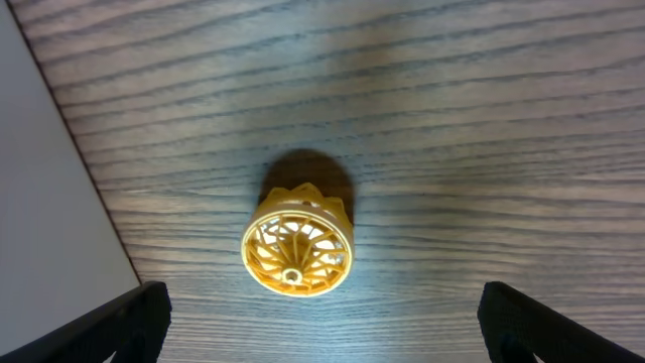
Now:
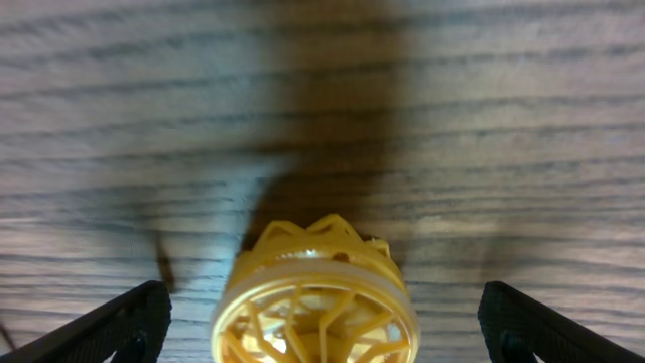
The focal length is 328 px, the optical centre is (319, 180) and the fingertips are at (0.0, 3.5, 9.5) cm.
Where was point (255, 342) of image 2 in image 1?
[263, 249]
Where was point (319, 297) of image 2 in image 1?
[293, 223]
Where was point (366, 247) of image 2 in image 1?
[323, 200]
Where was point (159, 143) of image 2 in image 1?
[209, 146]
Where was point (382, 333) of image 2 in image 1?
[329, 243]
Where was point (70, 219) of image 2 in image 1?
[164, 190]
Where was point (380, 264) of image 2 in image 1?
[328, 207]
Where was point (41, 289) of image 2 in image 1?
[149, 232]
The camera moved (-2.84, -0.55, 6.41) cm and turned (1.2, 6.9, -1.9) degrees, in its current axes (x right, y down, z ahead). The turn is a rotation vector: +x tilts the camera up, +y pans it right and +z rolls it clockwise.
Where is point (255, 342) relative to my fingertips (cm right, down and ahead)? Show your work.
Match in image 1: (263, 249)
Lens distortion: small
With the camera's turn undone = (263, 249) rotated by (-1.2, -6.9, 1.9) degrees = (218, 256)
Disparity in y = 256 − 342 = -86 px
Pixels from centre = 256 − 180 = 76 px
Depth = (focal length × move down − pixels from centre × move ahead) ÷ disparity = (328 × (-0.55) − 76 × 6.41) ÷ (-86) = (-180.4 − 487.16) ÷ (-86) = -667.56 ÷ (-86) = 7.8 cm
Right of the camera = (x − centre x) × depth ÷ focal length = (255 − 319) × 7.8 ÷ 328 = -1.5 cm
Down from the camera = (y − centre y) × depth ÷ focal length = (342 − 180) × 7.8 ÷ 328 = 3.9 cm
From the fingertips = (right, down, depth) − fingertips = (-1.5, 3.9, 7.8) − (0.0, 3.5, 9.5) = (-1.5, 0.4, -1.7) cm
Is that point where the fingertips would close? yes
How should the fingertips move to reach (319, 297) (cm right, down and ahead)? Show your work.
Match in image 1: (293, 223)
Lens distortion: small
With the camera's turn undone = (293, 223) rotated by (-1.2, -6.9, 1.9) degrees = (251, 229)
Disparity in x = 251 − 319 = -68 px
Pixels from centre = 251 − 319 = -68 px
Depth = (focal length × move right − pixels from centre × move ahead) ÷ disparity = (328 × (-2.84) − (-68) × 6.41) ÷ (-68) = (-931.52 − (-435.88)) ÷ (-68) = -495.64 ÷ (-68) = 7.3 cm
Right of the camera = (x − centre x) × depth ÷ focal length = (319 − 319) × 7.3 ÷ 328 = 0.0 cm
Down from the camera = (y − centre y) × depth ÷ focal length = (297 − 180) × 7.3 ÷ 328 = 2.6 cm
From the fingertips = (right, down, depth) − fingertips = (0.0, 2.6, 7.3) − (0.0, 3.5, 9.5) = (0.0, -0.9, -2.2) cm
Is that point where the fingertips would close? maybe
